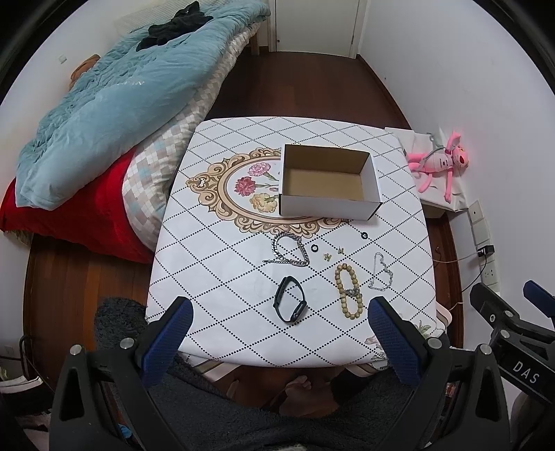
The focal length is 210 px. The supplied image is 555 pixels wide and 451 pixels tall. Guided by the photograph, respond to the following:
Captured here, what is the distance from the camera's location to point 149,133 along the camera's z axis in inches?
16.61

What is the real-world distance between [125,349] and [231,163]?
43.0 cm

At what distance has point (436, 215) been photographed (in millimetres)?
763

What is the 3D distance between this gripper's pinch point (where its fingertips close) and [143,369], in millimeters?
92

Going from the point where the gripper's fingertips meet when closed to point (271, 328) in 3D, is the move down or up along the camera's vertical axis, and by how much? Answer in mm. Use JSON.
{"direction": "down", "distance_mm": 113}

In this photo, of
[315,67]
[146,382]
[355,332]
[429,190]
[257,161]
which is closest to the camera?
[146,382]

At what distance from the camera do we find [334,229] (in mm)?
380

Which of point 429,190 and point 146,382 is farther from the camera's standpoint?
point 429,190

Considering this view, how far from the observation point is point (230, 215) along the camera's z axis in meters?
0.39

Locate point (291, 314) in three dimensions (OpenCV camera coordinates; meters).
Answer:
(0.018, 0.126, 0.325)

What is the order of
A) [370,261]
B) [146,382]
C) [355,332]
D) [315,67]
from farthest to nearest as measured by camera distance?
[315,67] → [370,261] → [355,332] → [146,382]

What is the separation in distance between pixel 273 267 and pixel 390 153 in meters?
0.40

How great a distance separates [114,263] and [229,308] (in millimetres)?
856

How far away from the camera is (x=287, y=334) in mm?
313

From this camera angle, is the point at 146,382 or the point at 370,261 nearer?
the point at 146,382

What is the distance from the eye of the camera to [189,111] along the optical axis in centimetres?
51.5

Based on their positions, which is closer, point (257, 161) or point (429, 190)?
point (257, 161)

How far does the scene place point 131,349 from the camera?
6.0cm

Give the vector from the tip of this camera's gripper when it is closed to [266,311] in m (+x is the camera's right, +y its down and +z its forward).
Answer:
(-0.022, 0.087, 0.196)

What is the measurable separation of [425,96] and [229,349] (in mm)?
1400

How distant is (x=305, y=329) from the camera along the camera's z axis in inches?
12.45

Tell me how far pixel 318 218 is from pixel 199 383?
14.01 inches

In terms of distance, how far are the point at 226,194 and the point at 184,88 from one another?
36.8 centimetres

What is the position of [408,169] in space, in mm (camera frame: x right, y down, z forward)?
(319, -163, 440)

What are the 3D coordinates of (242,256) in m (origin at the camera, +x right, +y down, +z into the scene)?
(-0.064, 0.036, 0.361)

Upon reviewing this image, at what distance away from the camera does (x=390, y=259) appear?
358 mm

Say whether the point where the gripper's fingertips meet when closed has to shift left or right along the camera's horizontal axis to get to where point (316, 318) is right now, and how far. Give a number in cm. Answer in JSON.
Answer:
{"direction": "right", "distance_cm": 5.9}
